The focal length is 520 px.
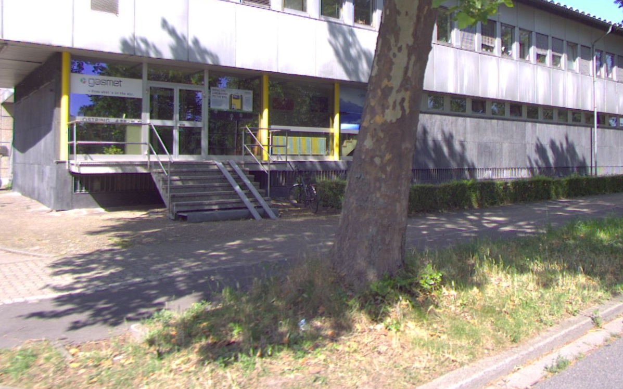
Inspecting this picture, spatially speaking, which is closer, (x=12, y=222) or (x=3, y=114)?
(x=12, y=222)

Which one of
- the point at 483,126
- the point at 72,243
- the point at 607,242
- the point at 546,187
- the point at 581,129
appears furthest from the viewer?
the point at 581,129

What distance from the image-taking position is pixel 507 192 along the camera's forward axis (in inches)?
610

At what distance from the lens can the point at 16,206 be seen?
14119mm

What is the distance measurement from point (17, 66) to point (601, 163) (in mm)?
29607

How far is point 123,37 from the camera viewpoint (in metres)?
13.1

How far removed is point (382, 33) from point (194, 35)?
11.0 metres

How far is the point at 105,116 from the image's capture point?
13.7 meters

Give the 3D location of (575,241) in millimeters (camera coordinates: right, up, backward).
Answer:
(4124, -701, -8163)

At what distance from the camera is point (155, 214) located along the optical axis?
1283cm

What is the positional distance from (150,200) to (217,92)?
3767 mm

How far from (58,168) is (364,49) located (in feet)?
34.8

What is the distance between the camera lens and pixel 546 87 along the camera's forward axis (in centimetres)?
2521

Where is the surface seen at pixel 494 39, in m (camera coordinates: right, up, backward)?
(8.21, 6.70, -22.67)

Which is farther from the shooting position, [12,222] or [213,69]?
[213,69]

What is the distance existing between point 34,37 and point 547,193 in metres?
15.5

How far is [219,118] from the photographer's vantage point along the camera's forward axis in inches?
636

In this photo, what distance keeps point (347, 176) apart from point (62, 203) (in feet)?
30.7

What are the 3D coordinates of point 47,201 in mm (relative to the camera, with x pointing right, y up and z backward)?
(-7036, -150, -13806)

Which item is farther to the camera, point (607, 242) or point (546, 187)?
point (546, 187)

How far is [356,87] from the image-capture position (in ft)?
62.4

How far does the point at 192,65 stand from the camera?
15.0 meters

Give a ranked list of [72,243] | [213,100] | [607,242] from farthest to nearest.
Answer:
[213,100]
[72,243]
[607,242]
